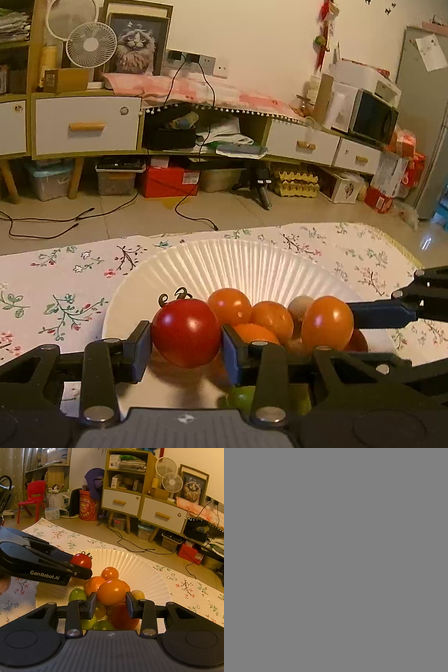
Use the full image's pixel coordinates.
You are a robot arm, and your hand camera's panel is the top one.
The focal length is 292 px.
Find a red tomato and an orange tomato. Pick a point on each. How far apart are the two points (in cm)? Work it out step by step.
Red tomato: pixel (185, 332), depth ~ 13.9 cm
Orange tomato: pixel (328, 323), depth ~ 14.6 cm
Offset in the image plane ~ 7.9 cm
Depth offset = 14.6 - 13.9 = 0.7 cm
Total distance = sqrt(offset in the image plane**2 + depth offset**2) = sqrt(7.9**2 + 0.7**2) = 7.9 cm
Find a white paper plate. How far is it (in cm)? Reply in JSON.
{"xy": [233, 260], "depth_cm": 24.1}
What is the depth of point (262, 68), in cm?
115.9
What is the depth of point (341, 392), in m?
0.063
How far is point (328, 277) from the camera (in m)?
0.235
